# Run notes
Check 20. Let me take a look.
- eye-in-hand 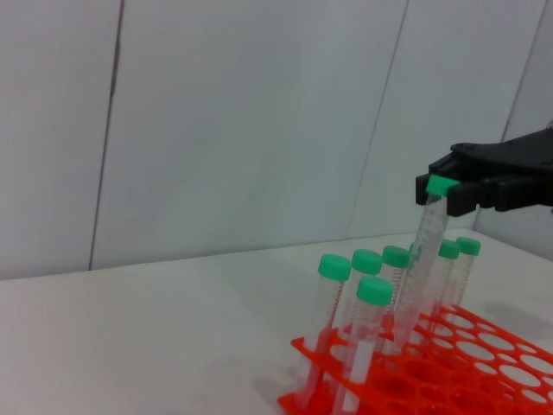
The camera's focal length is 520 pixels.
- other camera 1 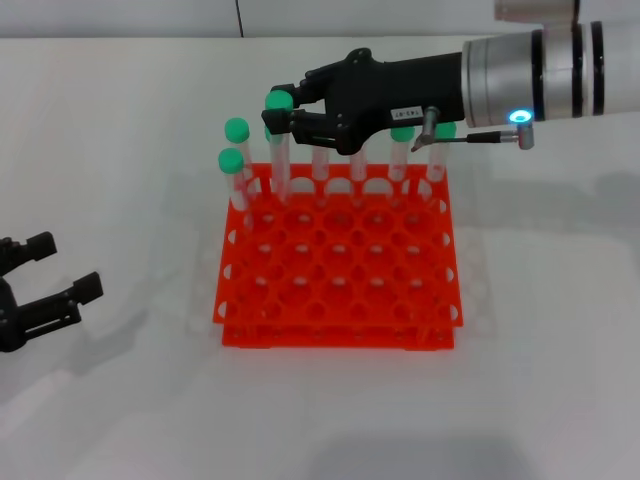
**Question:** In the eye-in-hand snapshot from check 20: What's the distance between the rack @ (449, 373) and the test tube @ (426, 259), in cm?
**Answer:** 8.1

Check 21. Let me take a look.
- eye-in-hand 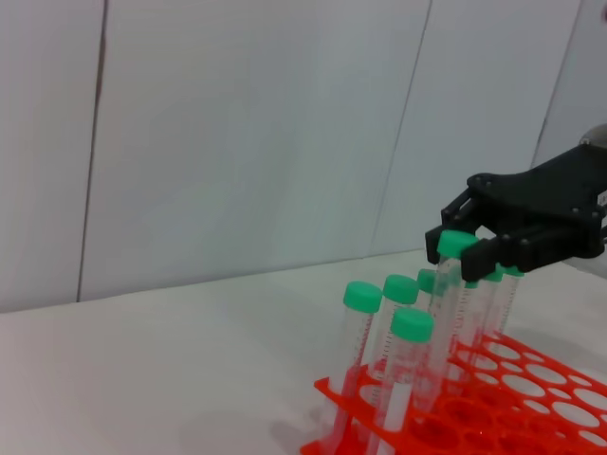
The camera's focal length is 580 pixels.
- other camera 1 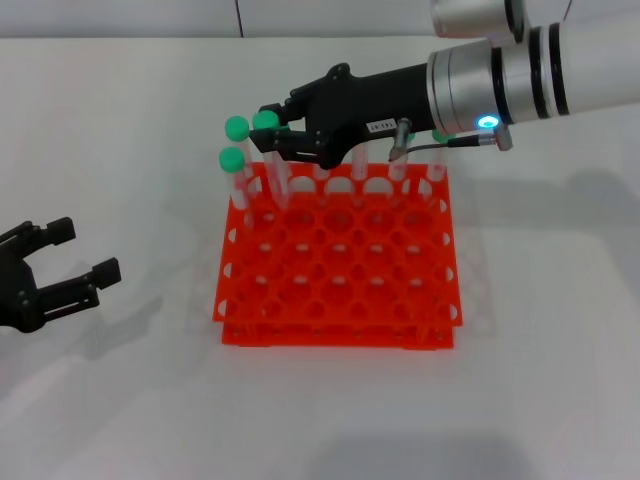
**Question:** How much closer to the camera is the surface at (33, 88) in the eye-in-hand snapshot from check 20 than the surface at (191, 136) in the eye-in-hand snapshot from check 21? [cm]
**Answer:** 8.2

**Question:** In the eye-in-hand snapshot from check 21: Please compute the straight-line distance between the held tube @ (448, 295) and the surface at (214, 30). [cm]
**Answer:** 31.4

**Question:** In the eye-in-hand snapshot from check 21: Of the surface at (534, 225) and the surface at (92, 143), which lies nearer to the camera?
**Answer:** surface at (534, 225)

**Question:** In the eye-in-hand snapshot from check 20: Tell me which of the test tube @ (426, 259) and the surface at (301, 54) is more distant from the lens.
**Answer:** surface at (301, 54)

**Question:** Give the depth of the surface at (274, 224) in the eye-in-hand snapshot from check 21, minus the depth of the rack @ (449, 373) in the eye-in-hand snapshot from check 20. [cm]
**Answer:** 26.7

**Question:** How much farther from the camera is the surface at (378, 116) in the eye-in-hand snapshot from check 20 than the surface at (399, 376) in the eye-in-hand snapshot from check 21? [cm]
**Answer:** 43.0

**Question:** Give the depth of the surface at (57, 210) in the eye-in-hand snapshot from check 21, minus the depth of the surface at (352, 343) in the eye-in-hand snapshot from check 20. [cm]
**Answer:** 14.2

